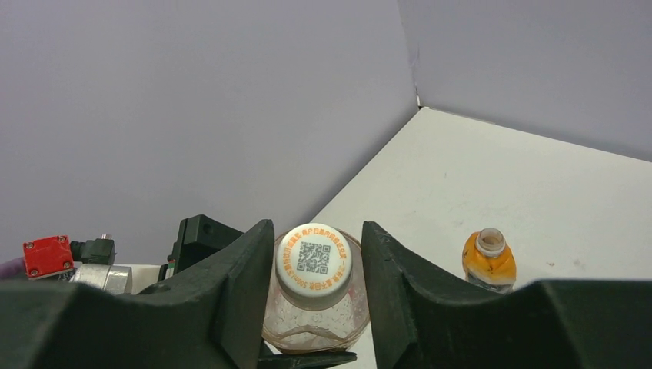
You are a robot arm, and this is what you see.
<question>If the printed code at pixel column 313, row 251 were picked up and set down at the orange bottle, which way would it have moved across the image: left or right?</question>
<answer>right</answer>
<question>Okay, so there's the orange bottle. Is the printed code closer to the camera than that, or farther?</question>
<answer>closer</answer>
<question>Is the printed code less than 30 mm wide? True or false?</question>
<answer>true</answer>
